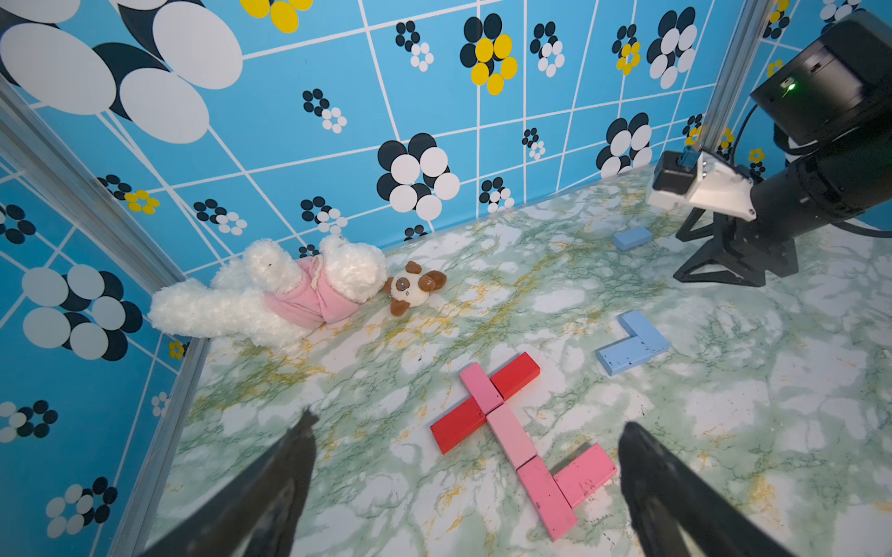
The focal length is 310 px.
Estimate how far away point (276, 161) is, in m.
0.513
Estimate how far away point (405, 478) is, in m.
0.347
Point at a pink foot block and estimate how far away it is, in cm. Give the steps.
Location: (590, 470)
Edge pixels: (562, 493), (608, 456)
Size in the image = sqrt((608 - 562)**2 + (493 - 456)**2) = 59 px
True size ~ 6.0 cm
Distance from the camera = focal length * true size / size in the image = 310 * 6.0 / 59 = 31.5 cm
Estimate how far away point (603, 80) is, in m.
0.638
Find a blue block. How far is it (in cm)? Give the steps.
Location: (630, 238)
Edge pixels: (614, 244), (648, 231)
Size in the image = sqrt((648 - 614)**2 + (244 - 231)**2) = 36 px
True size ~ 6.7 cm
Distance from the camera = focal length * true size / size in the image = 310 * 6.7 / 36 = 57.7 cm
